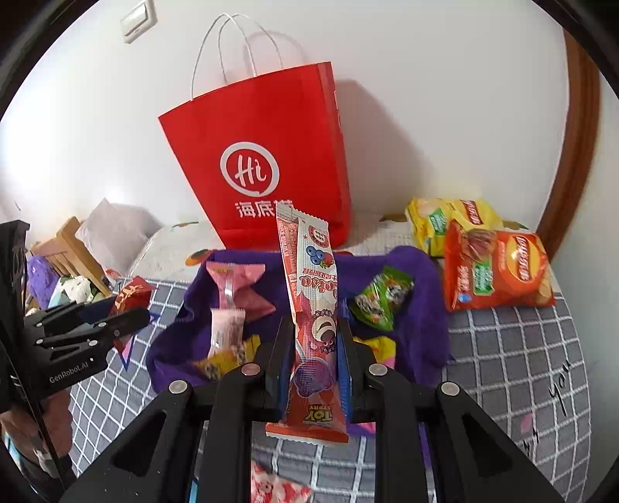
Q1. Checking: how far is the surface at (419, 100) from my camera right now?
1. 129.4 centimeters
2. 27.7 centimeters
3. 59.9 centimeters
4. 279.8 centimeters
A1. 2

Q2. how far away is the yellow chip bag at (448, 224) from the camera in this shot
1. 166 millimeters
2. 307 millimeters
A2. 2

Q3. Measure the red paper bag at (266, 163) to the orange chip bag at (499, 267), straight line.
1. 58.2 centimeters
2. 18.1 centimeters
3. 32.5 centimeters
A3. 3

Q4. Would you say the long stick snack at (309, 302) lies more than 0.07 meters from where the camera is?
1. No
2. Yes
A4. 2

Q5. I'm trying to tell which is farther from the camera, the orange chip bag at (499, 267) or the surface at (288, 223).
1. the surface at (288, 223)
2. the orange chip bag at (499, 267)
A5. 2

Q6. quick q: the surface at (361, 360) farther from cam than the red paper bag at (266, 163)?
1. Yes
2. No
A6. 2

